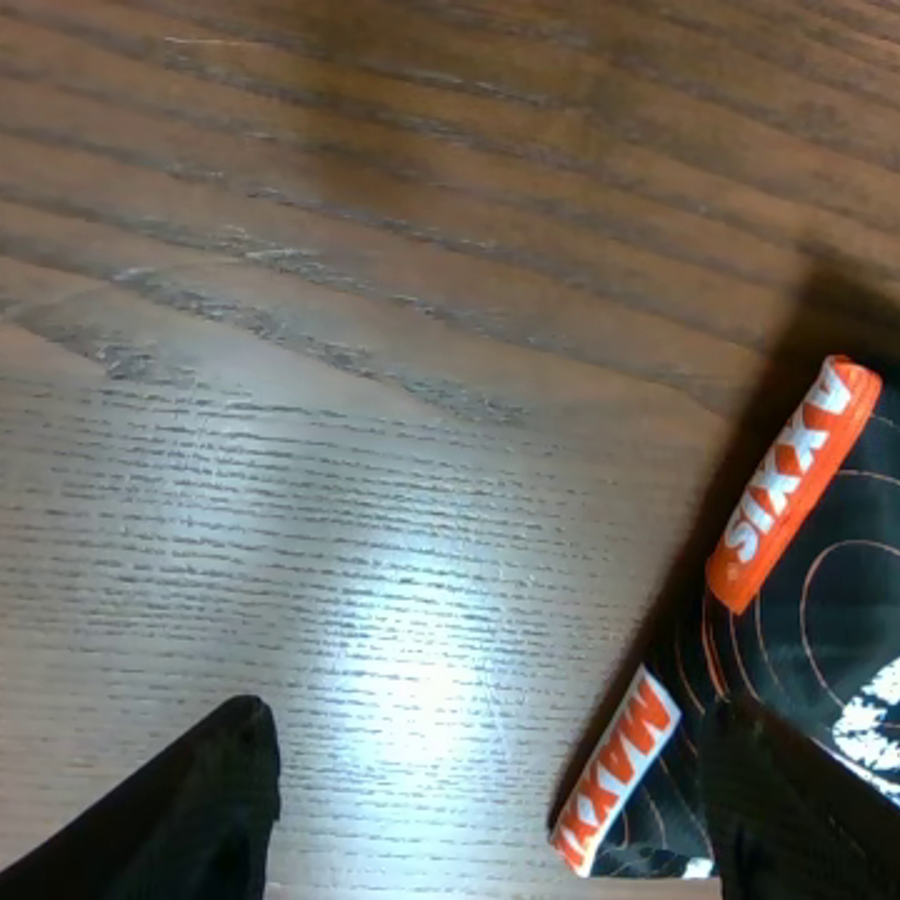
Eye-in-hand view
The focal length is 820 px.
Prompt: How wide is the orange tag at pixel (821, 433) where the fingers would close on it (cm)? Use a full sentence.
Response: The width of the orange tag at pixel (821, 433) is 1.4 cm.

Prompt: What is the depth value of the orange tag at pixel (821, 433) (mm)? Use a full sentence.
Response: The range from the camera to the orange tag at pixel (821, 433) is 173 mm.

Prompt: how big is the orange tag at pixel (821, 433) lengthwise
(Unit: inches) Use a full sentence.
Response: End to end, the orange tag at pixel (821, 433) spans about 2.4 in.

